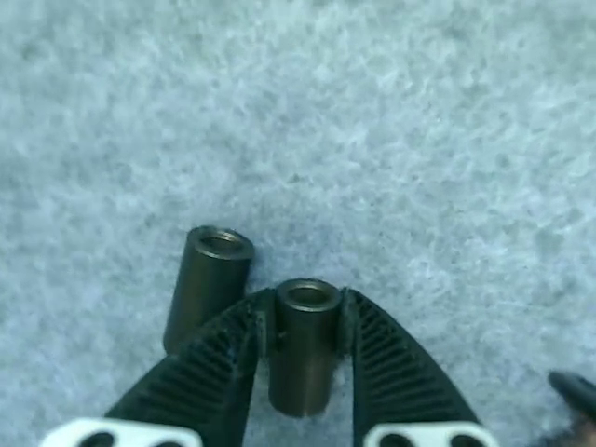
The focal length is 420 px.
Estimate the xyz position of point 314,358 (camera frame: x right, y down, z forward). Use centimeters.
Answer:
(0.1, 3.4, 10.7)

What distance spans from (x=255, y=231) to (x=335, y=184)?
0.084 ft

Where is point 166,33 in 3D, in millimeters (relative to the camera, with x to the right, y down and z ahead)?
(-34, -45, 100)

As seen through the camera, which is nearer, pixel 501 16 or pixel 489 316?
pixel 501 16

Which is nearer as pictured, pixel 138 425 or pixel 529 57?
pixel 138 425

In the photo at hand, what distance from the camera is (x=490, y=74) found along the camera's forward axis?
0.319 feet

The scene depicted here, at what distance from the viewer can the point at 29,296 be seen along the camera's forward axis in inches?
5.03

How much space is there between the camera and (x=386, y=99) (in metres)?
0.101

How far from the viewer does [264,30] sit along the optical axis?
0.098 metres

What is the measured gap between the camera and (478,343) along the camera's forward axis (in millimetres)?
119

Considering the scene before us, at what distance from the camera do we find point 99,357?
0.133m

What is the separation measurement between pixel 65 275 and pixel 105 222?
0.075 ft

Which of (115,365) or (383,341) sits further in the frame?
(115,365)

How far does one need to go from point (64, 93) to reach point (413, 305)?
0.352 feet

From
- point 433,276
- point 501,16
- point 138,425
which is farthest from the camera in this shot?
point 433,276

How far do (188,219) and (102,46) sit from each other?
0.154ft

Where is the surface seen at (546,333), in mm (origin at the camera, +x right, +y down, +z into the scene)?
(66, 30, 117)

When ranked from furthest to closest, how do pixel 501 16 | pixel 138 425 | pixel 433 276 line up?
pixel 433 276 → pixel 501 16 → pixel 138 425

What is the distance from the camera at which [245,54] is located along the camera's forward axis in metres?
0.100

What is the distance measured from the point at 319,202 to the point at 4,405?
132 mm

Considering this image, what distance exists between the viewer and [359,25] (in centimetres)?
9.6

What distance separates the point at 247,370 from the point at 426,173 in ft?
0.210

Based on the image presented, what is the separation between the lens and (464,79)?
0.098 m
